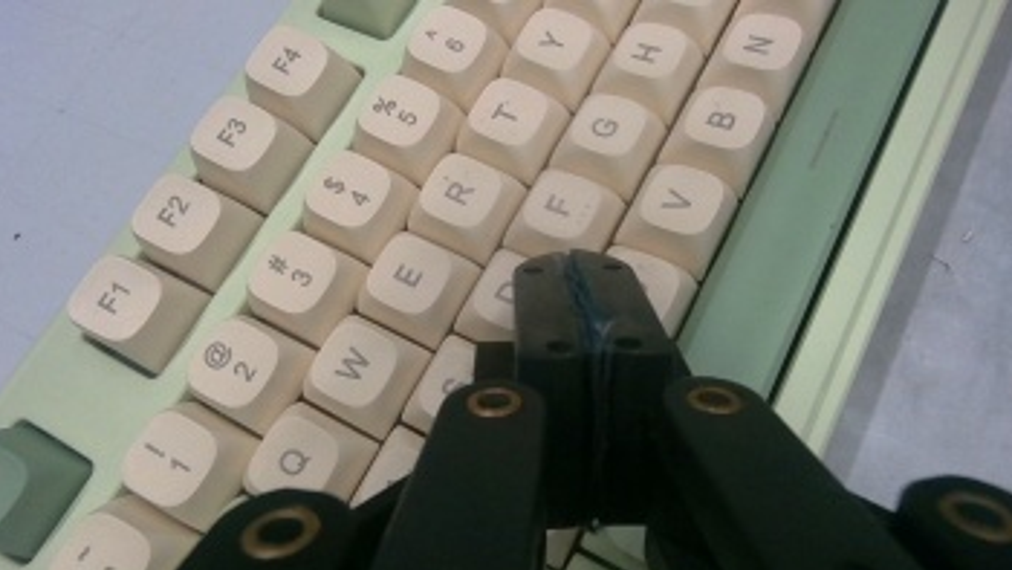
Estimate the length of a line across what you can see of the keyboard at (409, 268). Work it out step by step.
True size ≈ 19.1 cm
Opposite edges: (9, 386), (958, 108)
Apparent size = √((958 - 9)² + (386 - 108)²) = 989 px
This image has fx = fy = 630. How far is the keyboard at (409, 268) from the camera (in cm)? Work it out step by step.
Distance from the camera = focal length · true size / apparent size = 630 · 19.1 / 989 = 12.2 cm
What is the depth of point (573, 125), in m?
0.120
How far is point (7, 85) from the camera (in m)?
0.195
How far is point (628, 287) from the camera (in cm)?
9.5
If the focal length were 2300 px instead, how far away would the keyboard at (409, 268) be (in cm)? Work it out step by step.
Distance from the camera = focal length · true size / apparent size = 2300 · 19.1 / 989 = 44.4 cm
